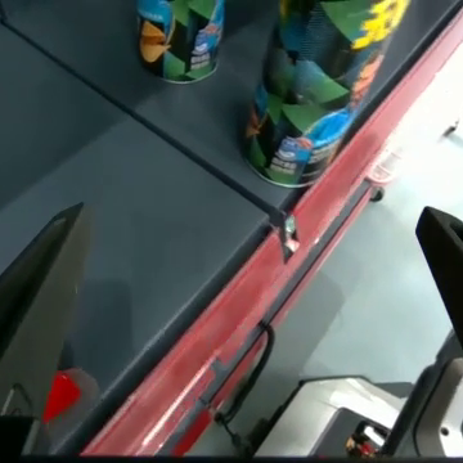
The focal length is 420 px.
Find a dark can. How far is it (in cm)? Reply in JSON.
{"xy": [333, 32], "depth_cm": 20.4}
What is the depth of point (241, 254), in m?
0.277
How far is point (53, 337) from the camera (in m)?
0.096
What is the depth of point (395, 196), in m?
1.521
